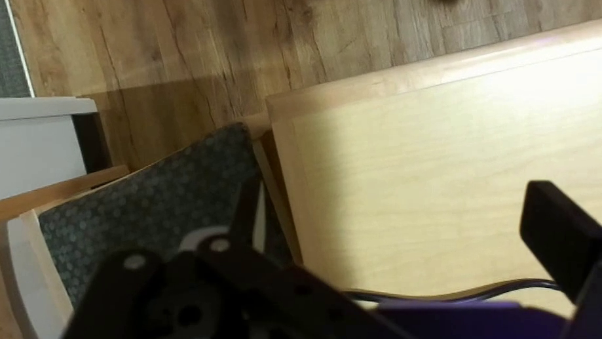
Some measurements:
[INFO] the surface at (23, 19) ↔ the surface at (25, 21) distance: 1.1 centimeters
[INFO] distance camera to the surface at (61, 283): 89.0 centimeters
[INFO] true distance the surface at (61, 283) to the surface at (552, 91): 85.5 centimeters
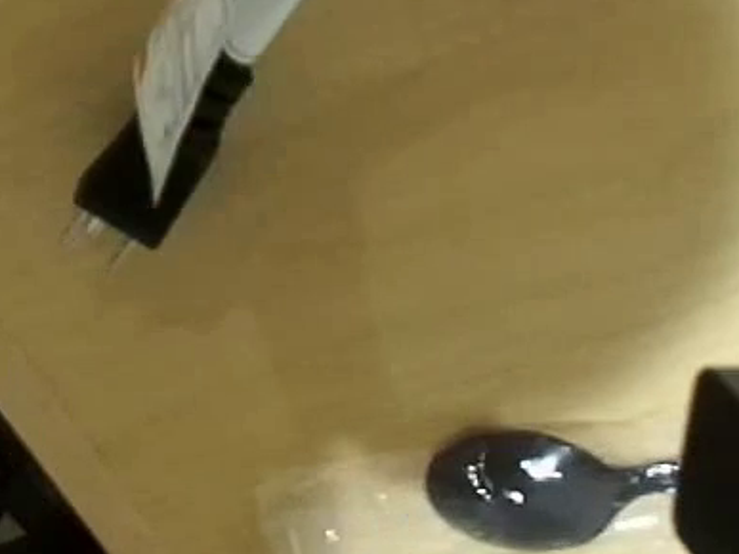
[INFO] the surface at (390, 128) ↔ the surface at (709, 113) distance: 6.6 centimeters
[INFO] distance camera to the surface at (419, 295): 34.2 centimeters
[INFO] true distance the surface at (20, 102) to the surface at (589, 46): 12.5 centimeters
